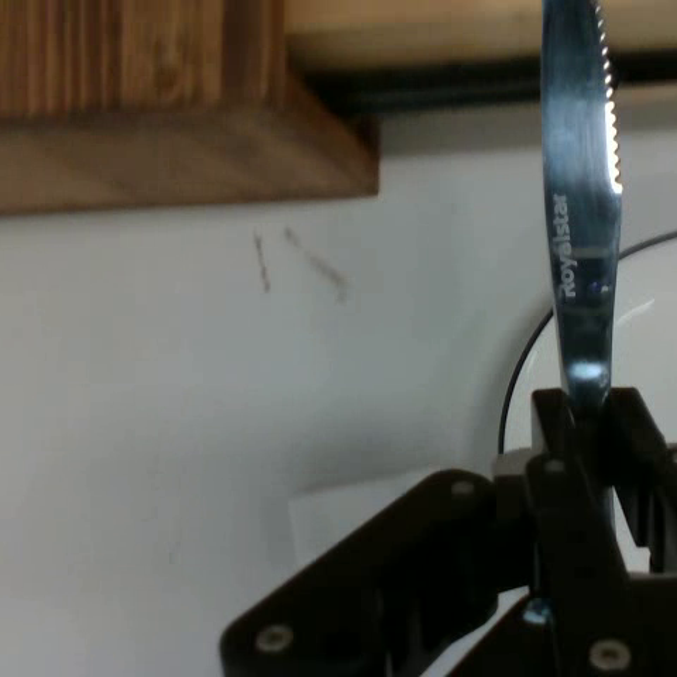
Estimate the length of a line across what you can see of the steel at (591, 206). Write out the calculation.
Real size ≈ 1.5 cm
Edge pixels: (546, 208), (621, 205)
Size in pixels = √((621 - 546)² + (208 - 205)²) = 75 px
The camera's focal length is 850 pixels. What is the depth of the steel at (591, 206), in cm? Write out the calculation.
Distance from the camera = focal length · real size / size in pixels = 850 · 1.5 / 75 = 17.0 cm
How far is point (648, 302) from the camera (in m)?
0.37
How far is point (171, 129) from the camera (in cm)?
28.9
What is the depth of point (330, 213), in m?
0.41
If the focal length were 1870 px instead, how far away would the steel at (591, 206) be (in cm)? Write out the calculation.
Distance from the camera = focal length · real size / size in pixels = 1870 · 1.5 / 75 = 37.4 cm
